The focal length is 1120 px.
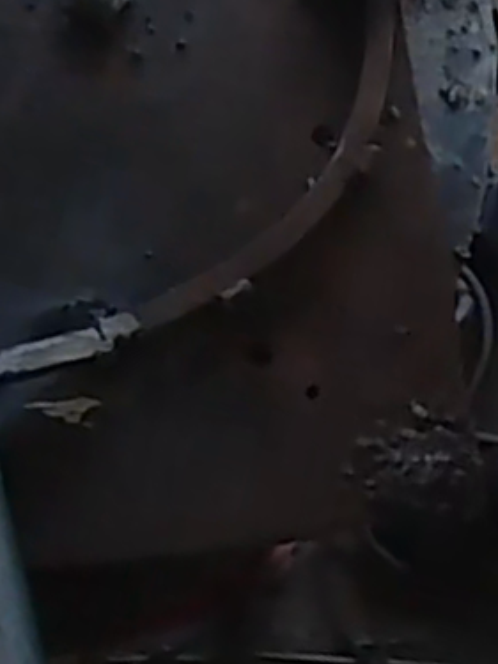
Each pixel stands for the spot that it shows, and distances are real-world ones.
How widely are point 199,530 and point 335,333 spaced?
0.079 metres

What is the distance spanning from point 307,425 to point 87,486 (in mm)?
76

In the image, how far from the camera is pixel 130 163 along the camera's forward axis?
38.6 cm

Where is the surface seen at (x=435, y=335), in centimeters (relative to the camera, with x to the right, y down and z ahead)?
(6.3, 0.1, 38.4)

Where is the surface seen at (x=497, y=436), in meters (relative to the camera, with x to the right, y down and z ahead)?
(0.264, 0.108, 1.216)

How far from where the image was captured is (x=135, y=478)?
38.4cm

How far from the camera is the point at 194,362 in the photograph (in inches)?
15.18

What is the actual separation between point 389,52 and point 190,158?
3.09 inches

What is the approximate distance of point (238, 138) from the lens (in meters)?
0.387

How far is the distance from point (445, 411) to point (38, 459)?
137 millimetres

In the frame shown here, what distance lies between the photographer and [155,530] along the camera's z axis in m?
0.382

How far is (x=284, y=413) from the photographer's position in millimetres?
385

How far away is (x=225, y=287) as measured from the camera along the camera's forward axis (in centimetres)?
37.3

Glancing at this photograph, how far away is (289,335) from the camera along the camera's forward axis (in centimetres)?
38.3

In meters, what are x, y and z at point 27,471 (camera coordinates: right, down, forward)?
(-0.074, 0.045, 0.382)

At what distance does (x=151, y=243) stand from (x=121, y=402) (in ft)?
0.179

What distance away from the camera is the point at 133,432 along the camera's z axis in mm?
386

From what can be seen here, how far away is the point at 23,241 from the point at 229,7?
0.362 feet
